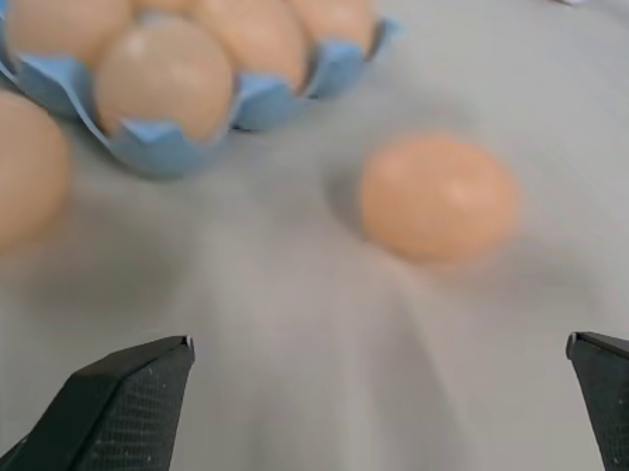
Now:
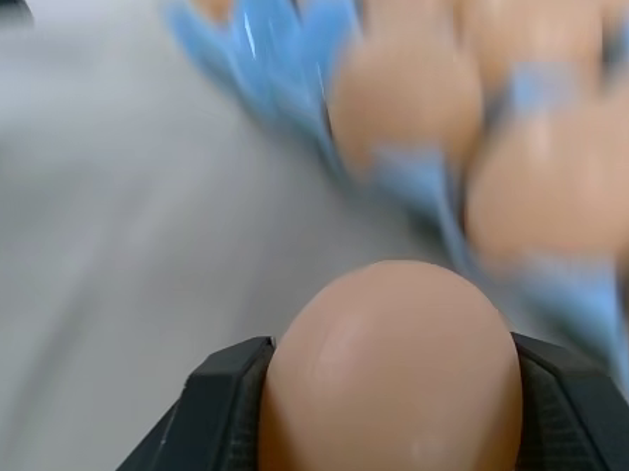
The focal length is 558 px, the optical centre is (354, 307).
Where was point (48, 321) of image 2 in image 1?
out of view
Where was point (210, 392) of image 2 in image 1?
on the gripper
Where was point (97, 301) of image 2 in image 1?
out of view
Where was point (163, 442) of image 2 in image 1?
on the gripper
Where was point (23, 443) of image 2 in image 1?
out of view
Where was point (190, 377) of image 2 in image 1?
on the gripper
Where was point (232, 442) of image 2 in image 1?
on the gripper
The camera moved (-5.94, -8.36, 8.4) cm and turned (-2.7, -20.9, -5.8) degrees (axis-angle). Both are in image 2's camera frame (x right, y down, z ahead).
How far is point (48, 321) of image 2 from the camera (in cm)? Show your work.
Same point in image 1: out of view, so can't triangulate
Estimated depth: about 16.4 cm
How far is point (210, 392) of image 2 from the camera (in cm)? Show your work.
Same point in image 1: it moves with the camera, so can't triangulate
Estimated depth: about 7.3 cm
